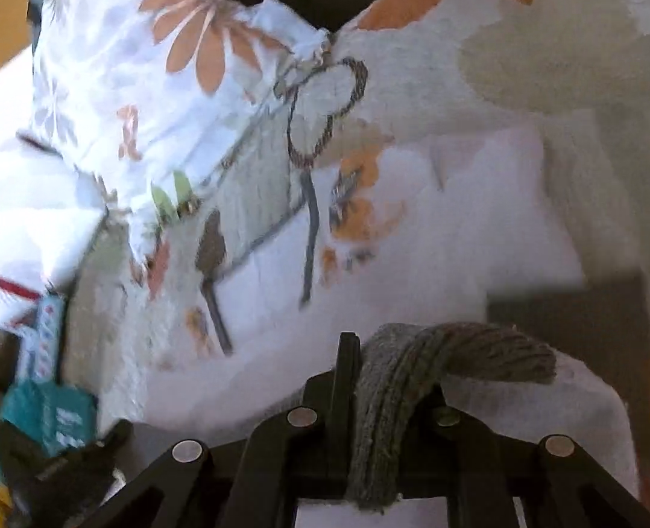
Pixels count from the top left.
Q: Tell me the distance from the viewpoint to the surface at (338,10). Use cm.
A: 35.0 cm
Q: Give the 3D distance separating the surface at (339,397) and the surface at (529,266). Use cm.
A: 9.9 cm
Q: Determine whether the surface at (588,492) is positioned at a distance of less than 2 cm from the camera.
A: No
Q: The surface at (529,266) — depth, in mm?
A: 136 mm
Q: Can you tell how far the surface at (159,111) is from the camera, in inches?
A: 14.4 in
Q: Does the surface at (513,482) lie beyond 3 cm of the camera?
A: Yes
